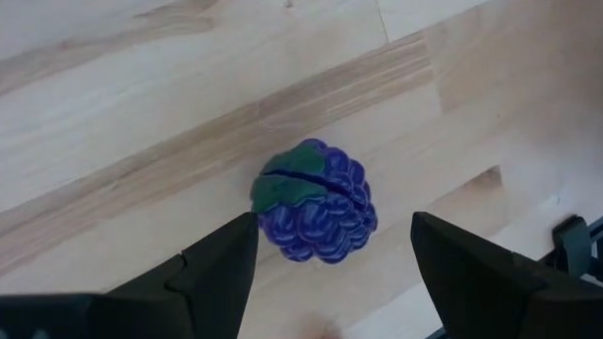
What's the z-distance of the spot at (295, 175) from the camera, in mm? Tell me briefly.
Its depth is about 128 mm.

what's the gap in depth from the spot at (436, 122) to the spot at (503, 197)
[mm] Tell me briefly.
It's 28 mm deeper.

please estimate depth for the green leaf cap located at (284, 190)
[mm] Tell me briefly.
124 mm, roughly.

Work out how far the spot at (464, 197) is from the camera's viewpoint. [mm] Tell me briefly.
The depth is 197 mm.

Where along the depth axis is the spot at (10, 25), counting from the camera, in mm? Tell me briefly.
It's 115 mm away.

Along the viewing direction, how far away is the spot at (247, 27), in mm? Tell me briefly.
139 mm or so.

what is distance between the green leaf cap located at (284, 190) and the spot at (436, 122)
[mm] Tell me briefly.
Just about 105 mm.

